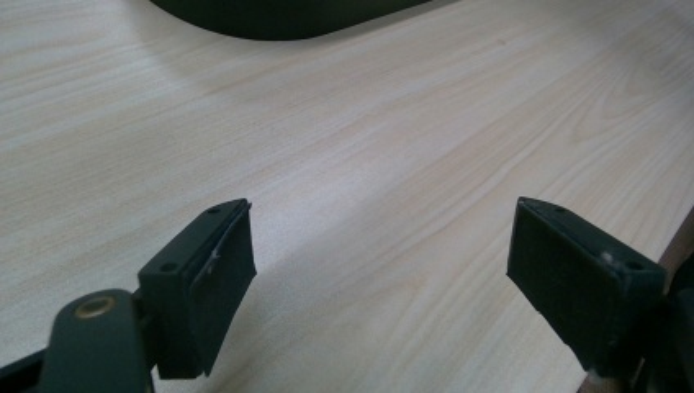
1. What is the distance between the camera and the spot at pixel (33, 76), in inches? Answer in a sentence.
The spot at pixel (33, 76) appears at a camera distance of 5.7 in.
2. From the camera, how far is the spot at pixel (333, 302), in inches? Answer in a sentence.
The distance from the camera to the spot at pixel (333, 302) is 5.2 in.
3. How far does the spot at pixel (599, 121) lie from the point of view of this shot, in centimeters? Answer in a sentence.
Relative to the camera, the spot at pixel (599, 121) sits at a depth of 22.3 cm.
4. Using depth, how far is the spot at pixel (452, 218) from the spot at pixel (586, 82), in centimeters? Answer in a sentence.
Between the spot at pixel (452, 218) and the spot at pixel (586, 82), the distance is 16.4 cm.
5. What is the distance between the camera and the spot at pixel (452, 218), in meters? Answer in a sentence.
The spot at pixel (452, 218) has a depth from the camera of 0.162 m.
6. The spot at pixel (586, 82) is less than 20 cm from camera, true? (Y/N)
N.
